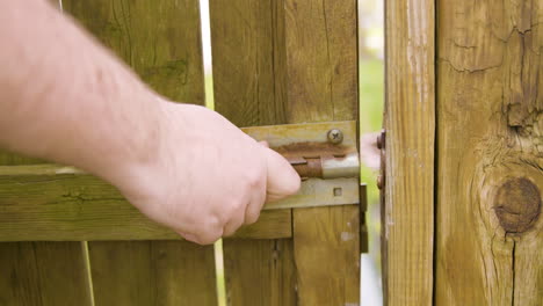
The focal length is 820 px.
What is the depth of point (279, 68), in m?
0.524
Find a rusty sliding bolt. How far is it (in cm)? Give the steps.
Location: (321, 160)
Edge pixels: (274, 148), (359, 166)
Span in the image = √((359 - 274)² + (166 - 148)²) = 87 px
Physical span ≈ 5.2 cm
Depth = focal length · physical span / span in the image = 820 · 5.2 / 87 = 49.0 cm
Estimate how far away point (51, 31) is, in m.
0.314
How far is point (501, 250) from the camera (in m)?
0.420
